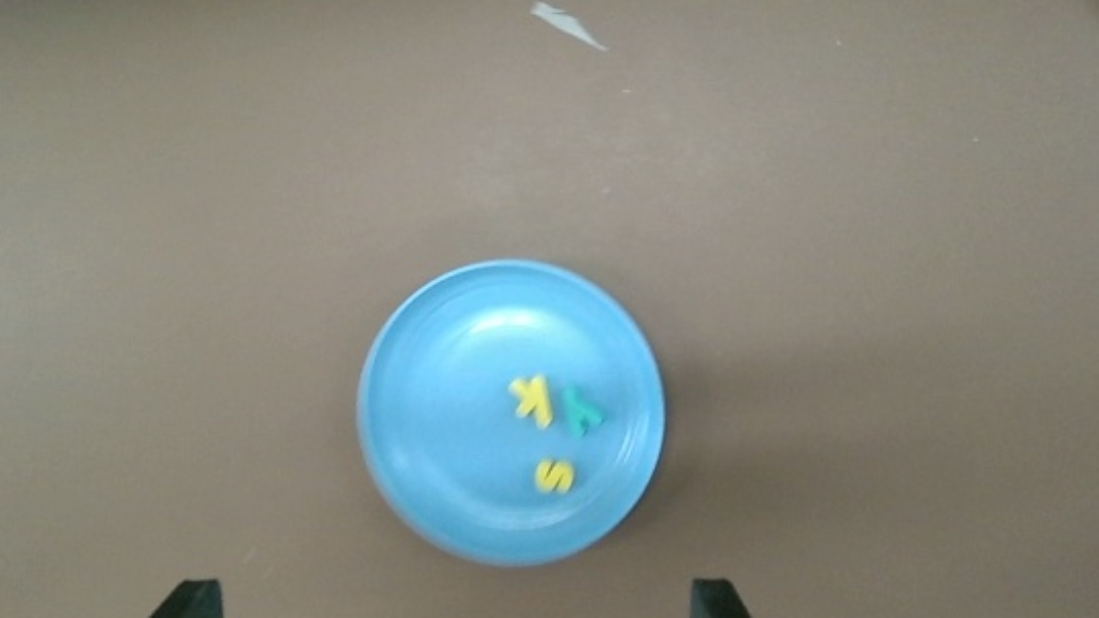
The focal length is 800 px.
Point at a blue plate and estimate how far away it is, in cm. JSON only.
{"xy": [469, 463], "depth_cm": 52.9}
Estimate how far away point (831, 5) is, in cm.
49.5
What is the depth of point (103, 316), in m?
0.567
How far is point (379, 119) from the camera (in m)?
0.534
